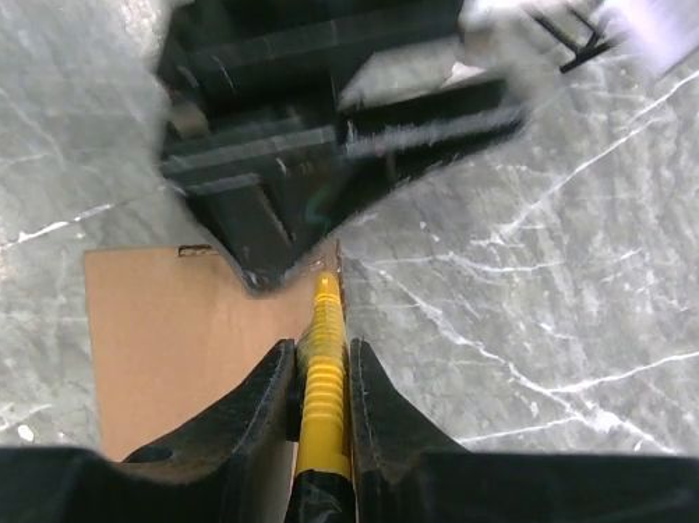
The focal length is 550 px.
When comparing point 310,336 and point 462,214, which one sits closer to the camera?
point 310,336

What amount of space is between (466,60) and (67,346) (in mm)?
263

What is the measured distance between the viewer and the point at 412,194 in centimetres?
30.9

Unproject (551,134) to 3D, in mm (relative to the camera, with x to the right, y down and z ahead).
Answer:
(122, -76, 335)

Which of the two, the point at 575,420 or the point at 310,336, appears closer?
the point at 310,336

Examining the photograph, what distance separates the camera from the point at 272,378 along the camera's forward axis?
11.0 cm

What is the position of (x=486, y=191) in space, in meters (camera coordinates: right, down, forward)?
(0.079, -0.040, 0.322)

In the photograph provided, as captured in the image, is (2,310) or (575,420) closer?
(2,310)

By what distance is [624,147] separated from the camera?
0.350m

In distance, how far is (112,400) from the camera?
0.677 ft

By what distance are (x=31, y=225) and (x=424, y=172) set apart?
0.195m

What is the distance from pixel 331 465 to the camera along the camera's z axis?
97 millimetres

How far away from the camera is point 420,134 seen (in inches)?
5.83

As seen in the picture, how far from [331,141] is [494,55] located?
8.59 inches

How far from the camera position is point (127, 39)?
0.879ft

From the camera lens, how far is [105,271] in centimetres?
20.9

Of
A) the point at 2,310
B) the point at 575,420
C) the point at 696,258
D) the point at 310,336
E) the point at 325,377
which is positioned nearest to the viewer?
the point at 325,377

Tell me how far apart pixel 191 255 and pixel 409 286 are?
5.25 inches

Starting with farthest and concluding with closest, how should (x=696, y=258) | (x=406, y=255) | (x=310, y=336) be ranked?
(x=696, y=258) → (x=406, y=255) → (x=310, y=336)

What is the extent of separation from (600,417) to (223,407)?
317mm

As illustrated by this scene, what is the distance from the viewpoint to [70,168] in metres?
0.260

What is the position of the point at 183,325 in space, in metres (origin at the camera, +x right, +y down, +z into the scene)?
(-0.066, 0.025, 0.215)

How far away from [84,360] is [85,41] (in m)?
0.153
